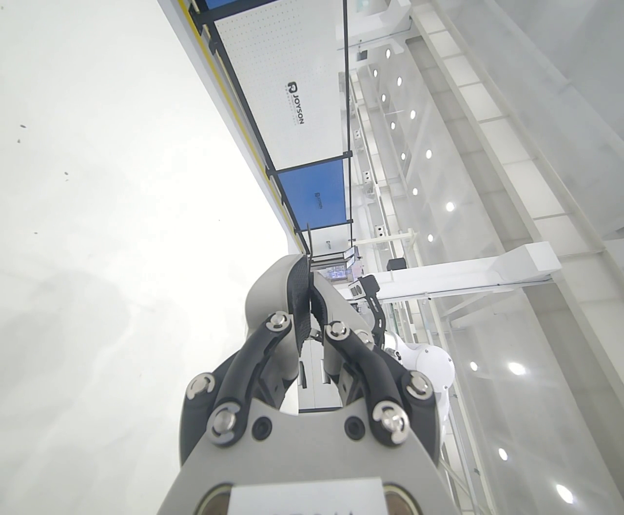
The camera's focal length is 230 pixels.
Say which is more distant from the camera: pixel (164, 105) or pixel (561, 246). pixel (561, 246)
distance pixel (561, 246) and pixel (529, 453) 3.05 metres
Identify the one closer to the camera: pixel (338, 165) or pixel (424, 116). pixel (338, 165)
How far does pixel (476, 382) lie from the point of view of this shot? 4.21 metres
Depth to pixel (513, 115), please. 3.62 metres
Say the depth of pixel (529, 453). 3.03 metres
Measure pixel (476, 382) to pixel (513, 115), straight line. 4.84 metres
